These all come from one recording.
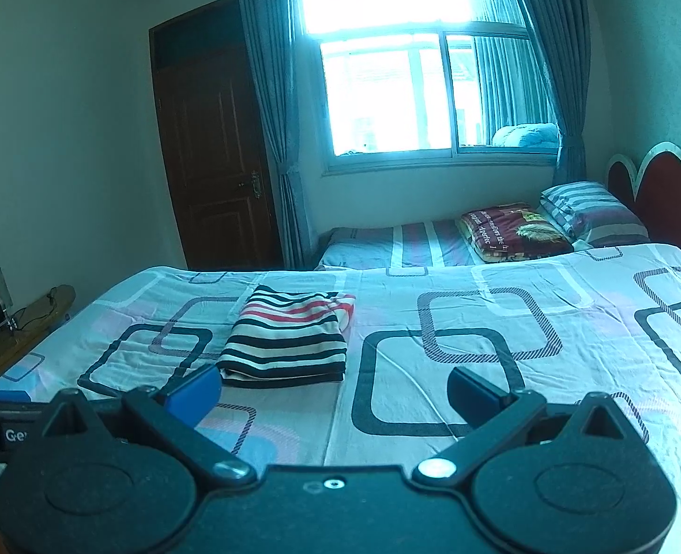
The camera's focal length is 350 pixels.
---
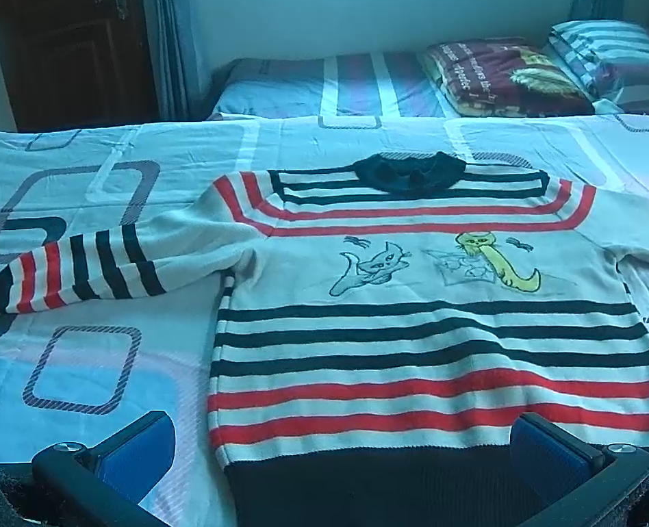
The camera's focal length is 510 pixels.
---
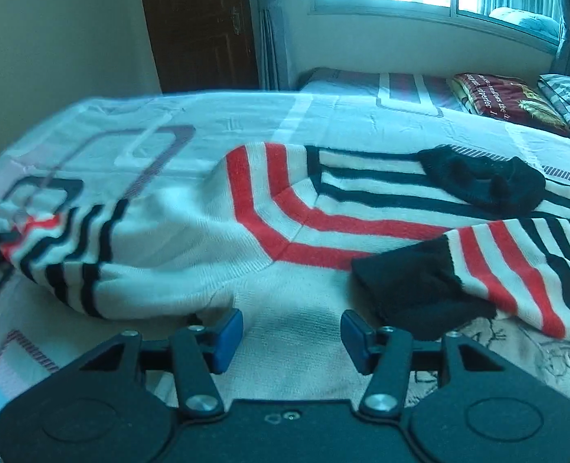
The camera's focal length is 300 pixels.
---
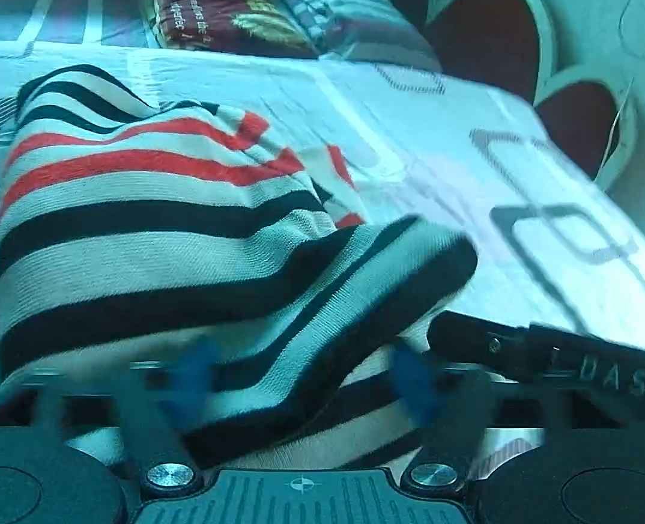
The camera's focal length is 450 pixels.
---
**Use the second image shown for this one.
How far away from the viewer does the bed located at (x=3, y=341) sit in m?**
Maybe 0.49 m.

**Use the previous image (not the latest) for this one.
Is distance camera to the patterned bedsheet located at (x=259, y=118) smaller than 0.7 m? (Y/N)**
Y

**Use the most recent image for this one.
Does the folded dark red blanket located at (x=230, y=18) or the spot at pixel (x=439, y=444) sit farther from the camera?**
The folded dark red blanket located at (x=230, y=18) is more distant.

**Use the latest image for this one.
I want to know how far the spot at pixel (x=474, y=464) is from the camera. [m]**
0.07 m, roughly.

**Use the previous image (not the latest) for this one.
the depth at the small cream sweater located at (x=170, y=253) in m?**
About 0.21 m.

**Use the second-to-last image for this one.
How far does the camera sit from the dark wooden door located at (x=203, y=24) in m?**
1.63 m, roughly.

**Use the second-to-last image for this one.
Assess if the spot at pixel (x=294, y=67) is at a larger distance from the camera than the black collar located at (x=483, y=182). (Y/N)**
Y

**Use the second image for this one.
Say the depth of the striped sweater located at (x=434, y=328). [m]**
About 0.48 m from the camera.

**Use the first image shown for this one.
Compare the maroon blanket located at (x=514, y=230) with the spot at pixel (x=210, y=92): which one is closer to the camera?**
That would be the maroon blanket located at (x=514, y=230).

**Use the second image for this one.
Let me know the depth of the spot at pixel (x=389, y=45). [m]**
I'd estimate 2.14 m.

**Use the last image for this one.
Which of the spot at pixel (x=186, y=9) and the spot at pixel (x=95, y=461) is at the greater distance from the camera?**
the spot at pixel (x=186, y=9)

